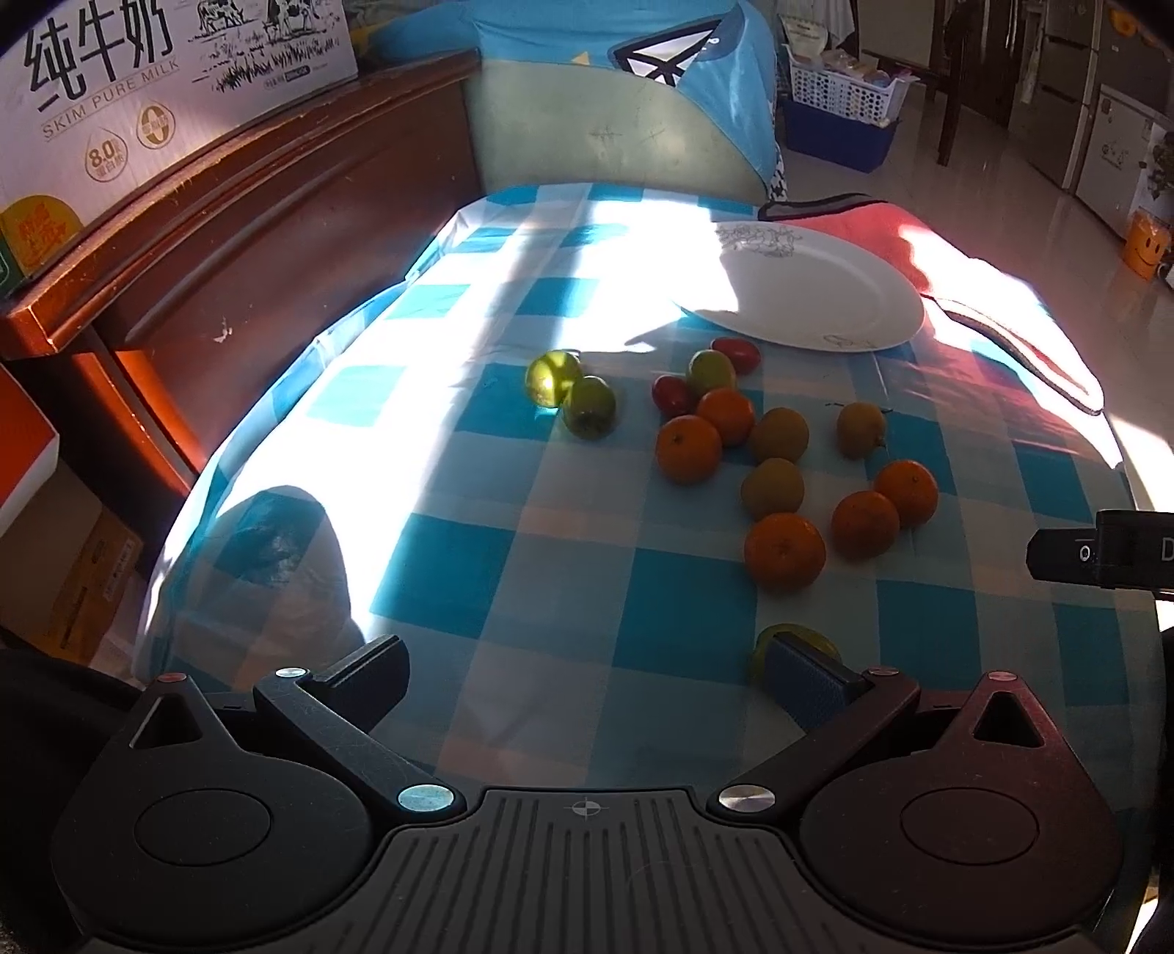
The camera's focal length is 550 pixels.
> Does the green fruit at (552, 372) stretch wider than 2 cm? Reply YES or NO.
YES.
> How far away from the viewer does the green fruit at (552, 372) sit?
28.6 cm.
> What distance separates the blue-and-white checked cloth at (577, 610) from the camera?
23.0 cm.
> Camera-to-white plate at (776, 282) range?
37.4 cm.
